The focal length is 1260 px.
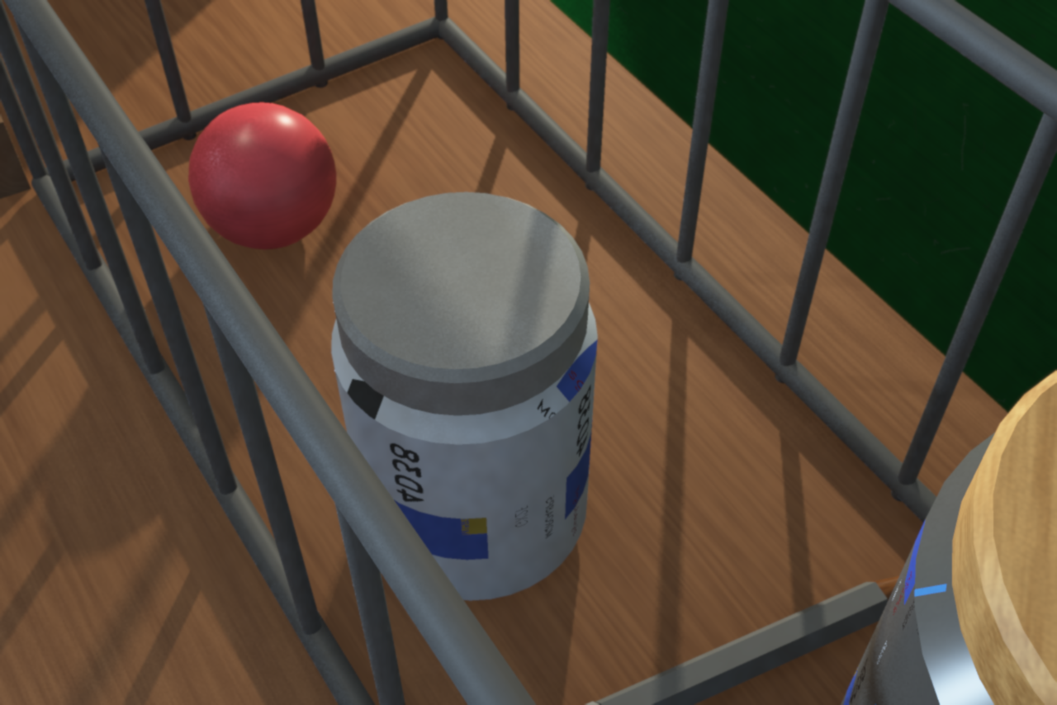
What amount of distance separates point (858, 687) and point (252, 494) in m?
0.186

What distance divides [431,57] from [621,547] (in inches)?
8.53

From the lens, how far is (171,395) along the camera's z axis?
358 mm

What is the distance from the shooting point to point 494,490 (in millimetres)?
282

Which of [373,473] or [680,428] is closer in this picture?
[373,473]

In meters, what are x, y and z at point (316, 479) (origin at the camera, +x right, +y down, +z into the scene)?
(-0.059, 0.035, 0.350)

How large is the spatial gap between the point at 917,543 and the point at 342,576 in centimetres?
18.0

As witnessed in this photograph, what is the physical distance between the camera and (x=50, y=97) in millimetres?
285

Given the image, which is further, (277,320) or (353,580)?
(277,320)

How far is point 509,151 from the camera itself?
0.435 meters

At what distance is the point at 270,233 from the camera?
0.382 metres

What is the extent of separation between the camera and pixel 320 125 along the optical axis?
44.3 centimetres

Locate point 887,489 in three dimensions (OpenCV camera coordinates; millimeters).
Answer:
(99, 38, 348)

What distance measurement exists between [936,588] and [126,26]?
399 mm

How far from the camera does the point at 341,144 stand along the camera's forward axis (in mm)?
437

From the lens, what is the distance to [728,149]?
898mm

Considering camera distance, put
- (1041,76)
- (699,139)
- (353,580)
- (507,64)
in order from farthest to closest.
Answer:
1. (507,64)
2. (699,139)
3. (1041,76)
4. (353,580)
